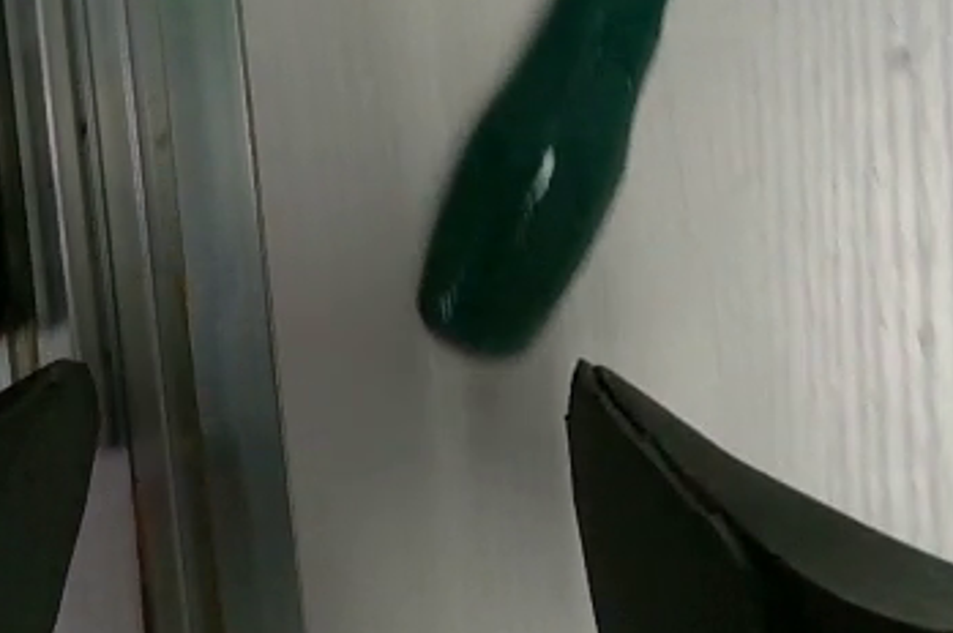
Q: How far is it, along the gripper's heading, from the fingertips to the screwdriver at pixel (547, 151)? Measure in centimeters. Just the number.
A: 5.8
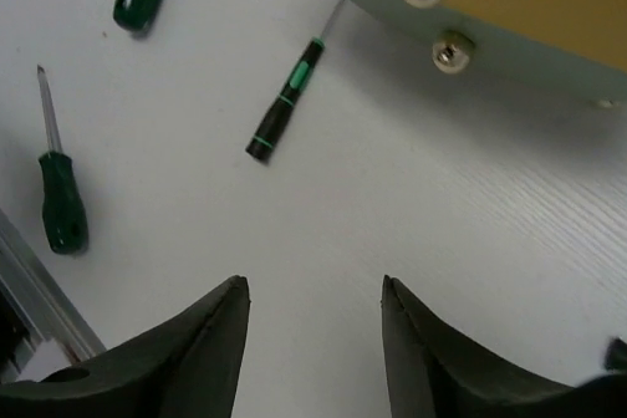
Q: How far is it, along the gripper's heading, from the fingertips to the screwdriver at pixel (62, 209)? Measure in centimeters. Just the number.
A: 20.3
